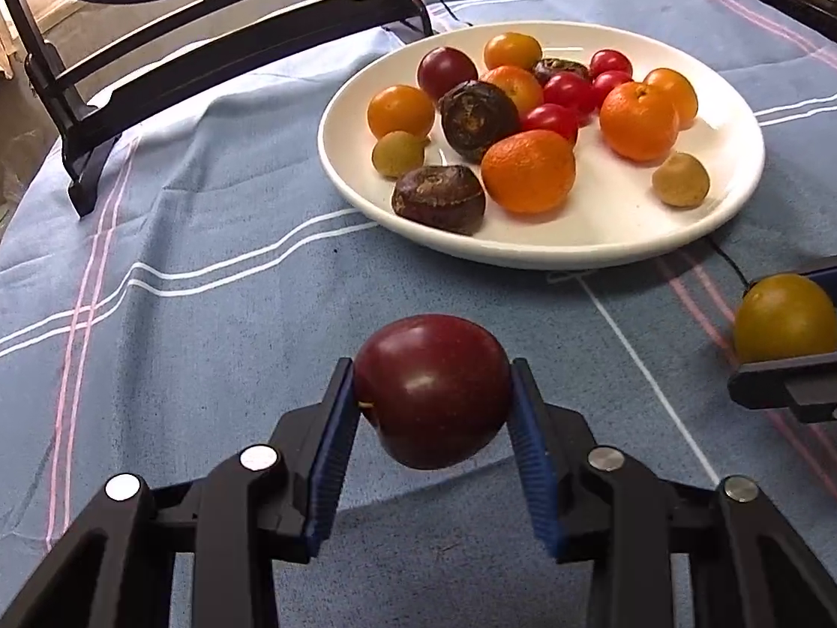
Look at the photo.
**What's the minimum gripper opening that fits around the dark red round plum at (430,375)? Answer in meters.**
0.035 m

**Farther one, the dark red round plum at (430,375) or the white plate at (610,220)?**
The white plate

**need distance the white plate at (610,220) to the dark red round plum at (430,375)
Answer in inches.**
5.8 in

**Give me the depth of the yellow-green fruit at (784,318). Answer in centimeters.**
10.8 cm

